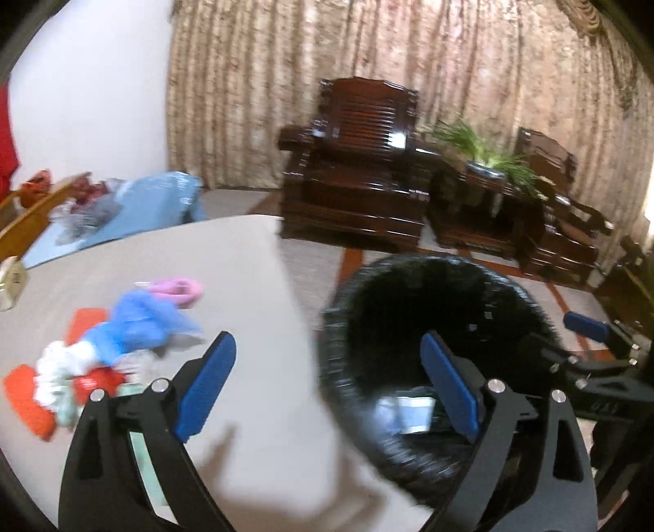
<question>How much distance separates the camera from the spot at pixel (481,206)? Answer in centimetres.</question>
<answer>183.1 cm</answer>
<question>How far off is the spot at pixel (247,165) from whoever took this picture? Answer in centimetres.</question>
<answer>203.3 cm</answer>
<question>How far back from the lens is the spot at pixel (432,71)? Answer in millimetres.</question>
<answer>1347 mm</answer>
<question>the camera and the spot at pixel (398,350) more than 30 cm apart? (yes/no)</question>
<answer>yes</answer>
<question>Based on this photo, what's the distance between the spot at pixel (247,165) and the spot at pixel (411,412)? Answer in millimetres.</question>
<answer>2233 mm</answer>
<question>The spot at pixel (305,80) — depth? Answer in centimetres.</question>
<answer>154.6 cm</answer>
